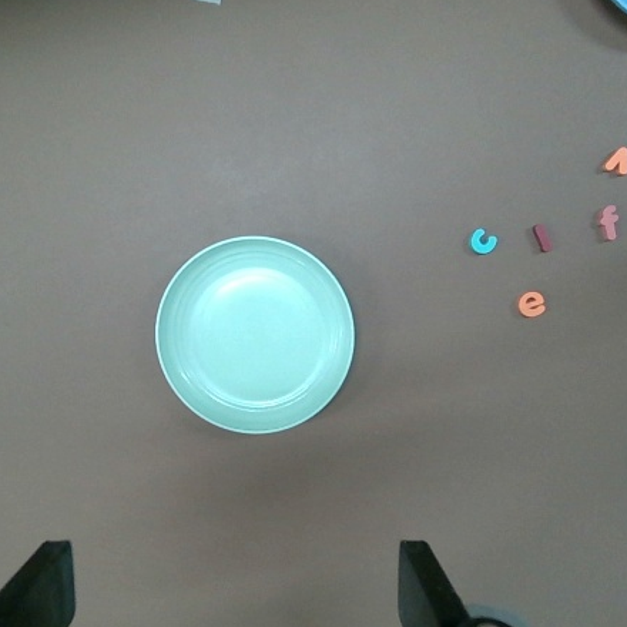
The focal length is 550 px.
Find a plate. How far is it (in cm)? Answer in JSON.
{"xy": [254, 338], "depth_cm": 56.7}
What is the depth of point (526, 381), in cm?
56.6
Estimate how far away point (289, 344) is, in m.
0.57
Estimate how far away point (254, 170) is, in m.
0.55
